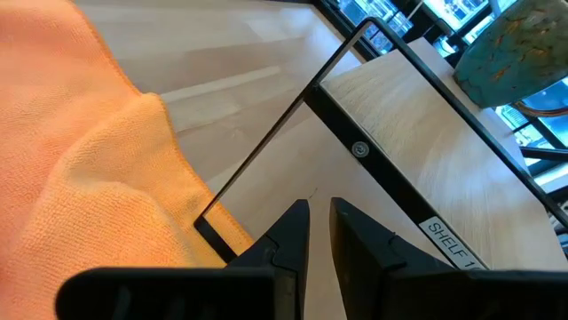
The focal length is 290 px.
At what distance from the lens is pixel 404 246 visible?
0.067 meters

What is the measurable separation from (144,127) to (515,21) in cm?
39.4

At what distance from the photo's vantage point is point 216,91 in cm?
32.7

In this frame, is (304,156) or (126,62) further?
(304,156)

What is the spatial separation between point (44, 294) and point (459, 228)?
204 mm

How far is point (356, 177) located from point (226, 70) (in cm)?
22.2

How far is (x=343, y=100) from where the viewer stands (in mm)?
135

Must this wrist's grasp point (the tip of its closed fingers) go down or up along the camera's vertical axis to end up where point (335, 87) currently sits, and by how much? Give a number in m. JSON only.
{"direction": "up", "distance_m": 0.055}

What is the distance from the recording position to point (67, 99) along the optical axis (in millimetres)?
213

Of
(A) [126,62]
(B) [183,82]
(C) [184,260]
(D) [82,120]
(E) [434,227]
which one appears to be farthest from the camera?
(B) [183,82]

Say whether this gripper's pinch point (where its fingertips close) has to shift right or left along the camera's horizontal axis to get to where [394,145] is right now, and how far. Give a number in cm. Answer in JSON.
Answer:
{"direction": "right", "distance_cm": 4.2}

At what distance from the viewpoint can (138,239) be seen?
0.165 metres

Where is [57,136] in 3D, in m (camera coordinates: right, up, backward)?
(-0.157, 0.018, -0.194)

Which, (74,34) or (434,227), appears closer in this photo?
(434,227)

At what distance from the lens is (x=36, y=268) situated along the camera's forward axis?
0.145 meters

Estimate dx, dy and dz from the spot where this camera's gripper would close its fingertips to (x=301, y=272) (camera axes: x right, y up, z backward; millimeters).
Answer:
(-7, -7, 42)

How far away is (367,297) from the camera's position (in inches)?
2.54

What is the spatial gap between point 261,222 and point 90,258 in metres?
0.135

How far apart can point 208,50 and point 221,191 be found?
241mm

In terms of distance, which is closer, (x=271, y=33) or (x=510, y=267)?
(x=510, y=267)

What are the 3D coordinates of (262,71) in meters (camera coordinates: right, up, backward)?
(-0.035, 0.129, -0.409)

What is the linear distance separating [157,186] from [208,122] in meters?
0.097

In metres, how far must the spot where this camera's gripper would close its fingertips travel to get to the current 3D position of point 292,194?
0.197

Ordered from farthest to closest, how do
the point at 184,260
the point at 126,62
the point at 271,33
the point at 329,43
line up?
the point at 329,43, the point at 271,33, the point at 126,62, the point at 184,260

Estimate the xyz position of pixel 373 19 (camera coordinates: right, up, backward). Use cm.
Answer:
(3.3, 5.5, -11.0)

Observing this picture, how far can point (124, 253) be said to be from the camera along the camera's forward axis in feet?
0.533

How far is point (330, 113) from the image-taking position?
0.131 meters
